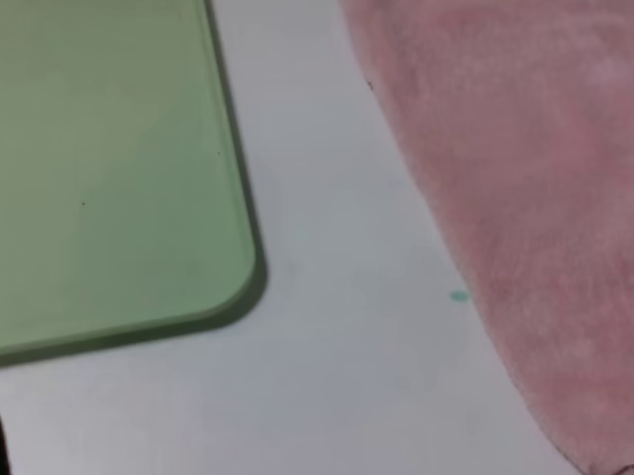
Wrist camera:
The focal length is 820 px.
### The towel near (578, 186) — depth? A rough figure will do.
43 cm

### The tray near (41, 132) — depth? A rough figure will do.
46 cm

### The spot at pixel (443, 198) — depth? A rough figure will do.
43 cm

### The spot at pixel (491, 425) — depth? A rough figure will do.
37 cm

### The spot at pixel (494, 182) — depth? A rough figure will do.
44 cm

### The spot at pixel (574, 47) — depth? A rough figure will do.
48 cm

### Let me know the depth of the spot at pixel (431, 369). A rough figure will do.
38 cm

